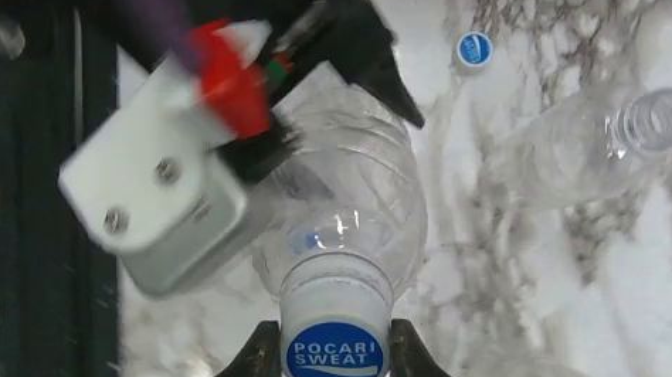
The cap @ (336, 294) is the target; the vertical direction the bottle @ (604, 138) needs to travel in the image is down.
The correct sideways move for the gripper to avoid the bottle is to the left.
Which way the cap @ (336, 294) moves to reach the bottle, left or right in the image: right.
